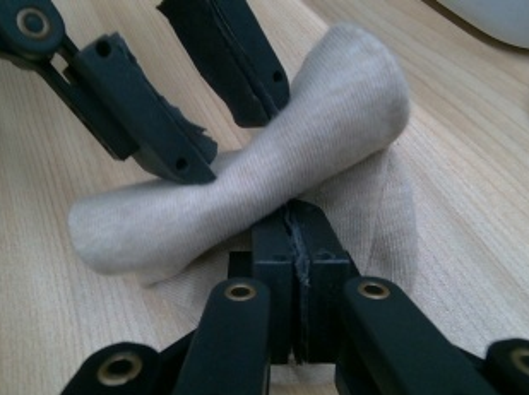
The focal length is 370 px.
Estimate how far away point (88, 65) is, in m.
0.067
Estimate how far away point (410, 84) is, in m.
0.152
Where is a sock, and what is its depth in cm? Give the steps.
Position in the image: (266, 171)
Edge pixels: (93, 268), (396, 62)
Span in pixels = √((396 − 93)² + (268 − 62)²) = 366 px
Physical span ≈ 8.0 cm
Distance = focal length × physical span ÷ span in pixels = 370 × 8.0 ÷ 366 = 8.1 cm
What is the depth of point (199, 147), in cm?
8.4
